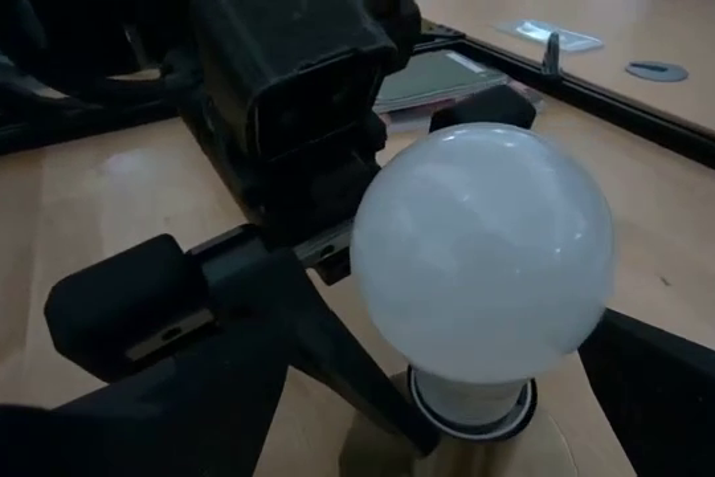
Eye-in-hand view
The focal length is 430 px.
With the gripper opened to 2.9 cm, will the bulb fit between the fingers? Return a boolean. False
